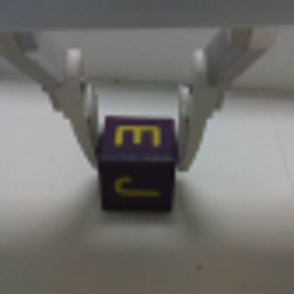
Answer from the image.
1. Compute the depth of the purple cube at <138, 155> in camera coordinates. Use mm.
The purple cube at <138, 155> appears at a camera distance of 162 mm.
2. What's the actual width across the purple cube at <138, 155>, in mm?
To grasp the purple cube at <138, 155>, the gripper must open about 32 mm.
